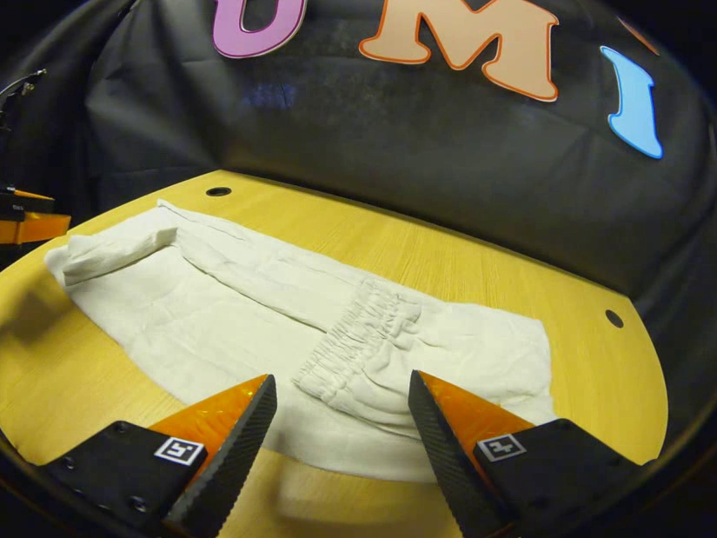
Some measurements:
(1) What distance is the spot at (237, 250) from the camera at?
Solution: Depth: 0.355 m.
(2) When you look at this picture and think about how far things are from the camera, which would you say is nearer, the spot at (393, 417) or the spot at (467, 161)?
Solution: It looks like the spot at (393, 417) is nearer.
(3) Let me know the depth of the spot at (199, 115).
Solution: Depth: 0.483 m.
